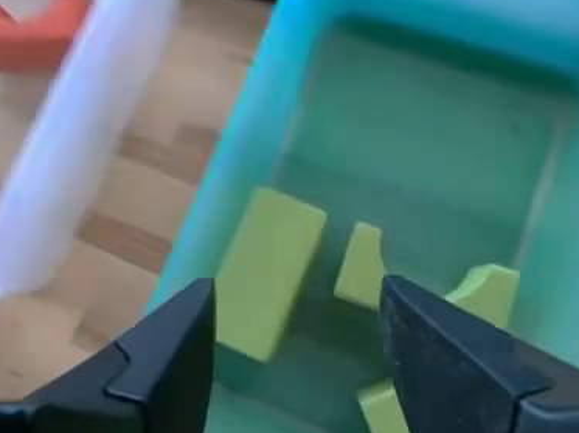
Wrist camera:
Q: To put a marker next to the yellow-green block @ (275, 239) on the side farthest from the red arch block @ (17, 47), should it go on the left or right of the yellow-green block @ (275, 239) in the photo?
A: Right
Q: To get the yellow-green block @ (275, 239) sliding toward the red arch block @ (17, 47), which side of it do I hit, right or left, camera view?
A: Right
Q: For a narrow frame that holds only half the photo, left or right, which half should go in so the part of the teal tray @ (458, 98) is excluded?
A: Left
